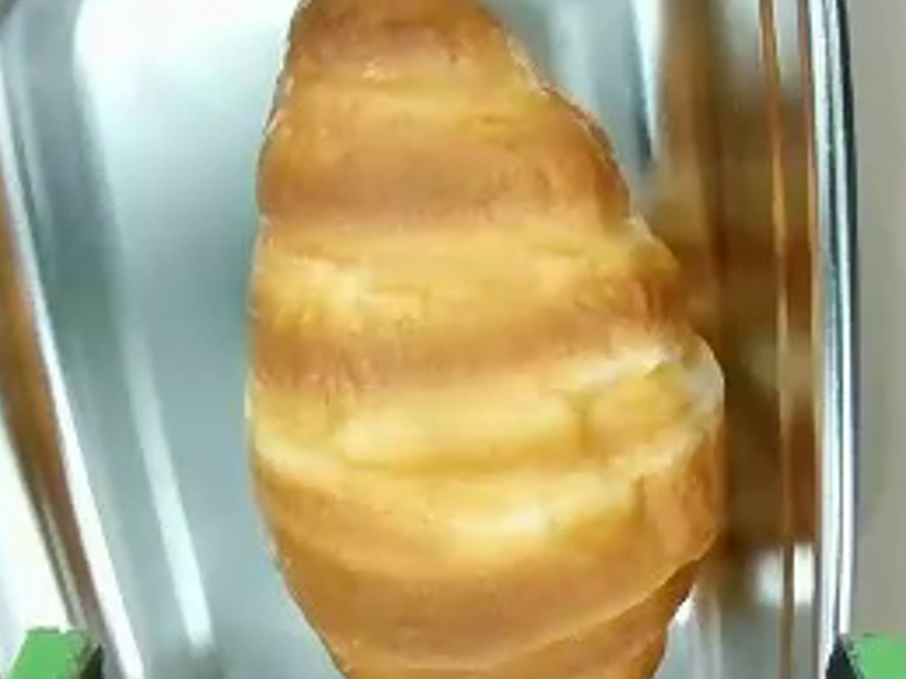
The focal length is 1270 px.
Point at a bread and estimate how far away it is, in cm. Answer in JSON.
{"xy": [484, 386], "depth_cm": 15.6}
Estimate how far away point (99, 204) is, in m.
0.19
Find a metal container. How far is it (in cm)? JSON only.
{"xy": [19, 43], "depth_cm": 18.2}
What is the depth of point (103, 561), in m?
0.21
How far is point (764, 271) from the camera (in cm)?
17.2
